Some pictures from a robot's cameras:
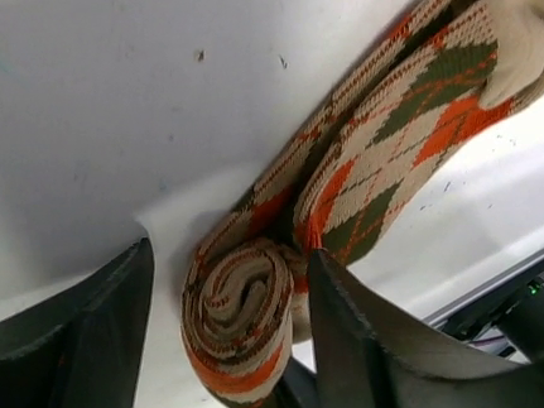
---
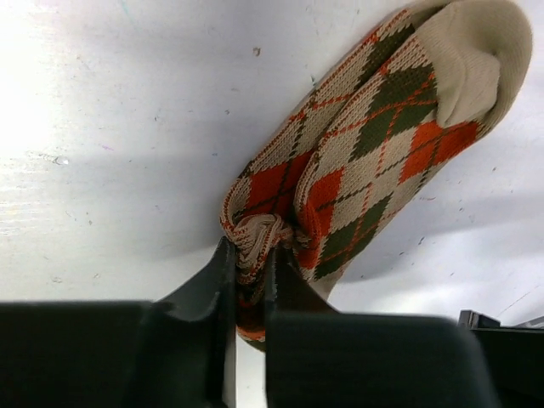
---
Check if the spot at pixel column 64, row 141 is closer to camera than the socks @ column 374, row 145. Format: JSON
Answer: {"result": true}
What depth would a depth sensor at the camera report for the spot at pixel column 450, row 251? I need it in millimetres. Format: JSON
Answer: {"result_mm": 248}
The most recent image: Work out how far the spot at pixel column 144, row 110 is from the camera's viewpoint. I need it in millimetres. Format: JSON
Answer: {"result_mm": 110}
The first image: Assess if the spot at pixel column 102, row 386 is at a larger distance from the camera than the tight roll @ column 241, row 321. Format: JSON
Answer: {"result": false}
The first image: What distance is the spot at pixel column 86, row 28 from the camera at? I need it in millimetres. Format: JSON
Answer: {"result_mm": 94}
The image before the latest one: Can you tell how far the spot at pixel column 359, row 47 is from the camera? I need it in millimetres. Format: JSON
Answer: {"result_mm": 141}
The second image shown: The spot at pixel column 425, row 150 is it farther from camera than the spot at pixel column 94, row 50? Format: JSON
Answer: {"result": true}
